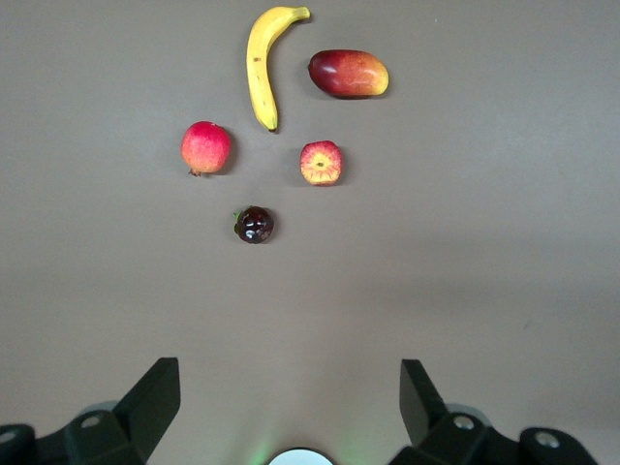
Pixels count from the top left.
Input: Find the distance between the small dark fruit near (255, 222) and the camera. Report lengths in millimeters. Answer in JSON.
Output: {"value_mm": 595}
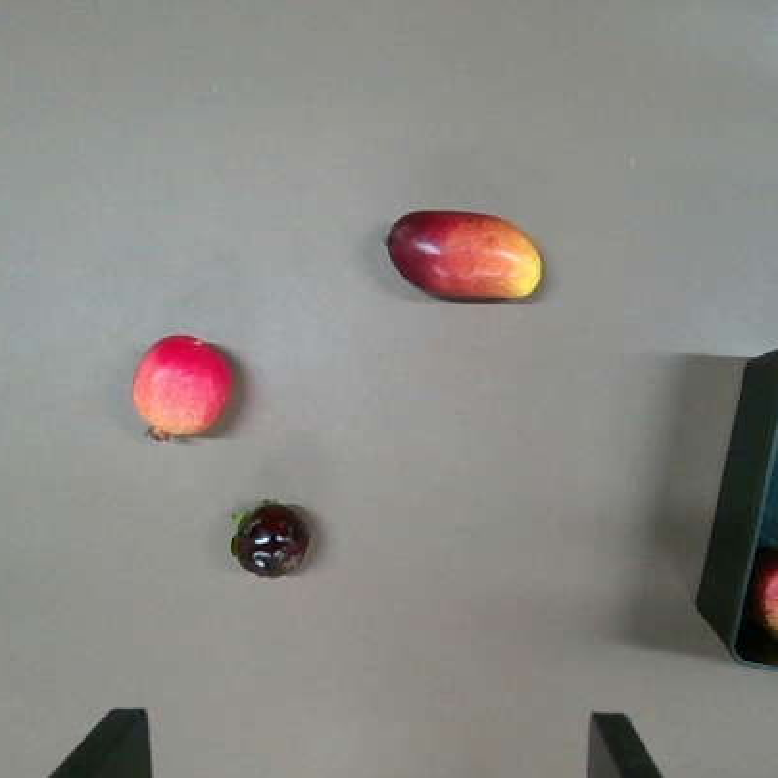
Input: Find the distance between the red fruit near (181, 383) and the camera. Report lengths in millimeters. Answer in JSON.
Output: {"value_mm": 566}
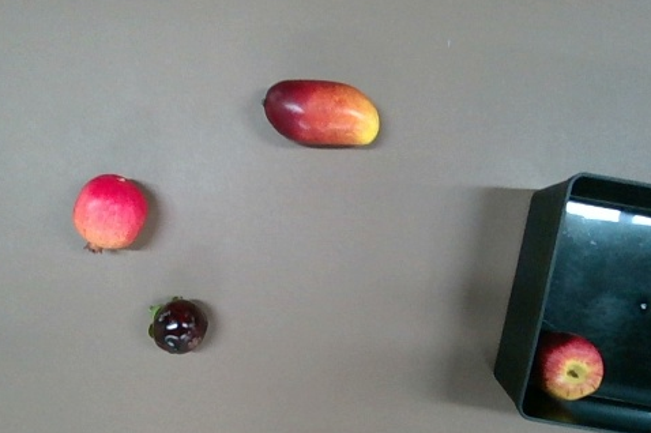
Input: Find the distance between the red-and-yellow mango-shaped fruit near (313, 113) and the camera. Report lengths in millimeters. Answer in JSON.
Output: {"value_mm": 529}
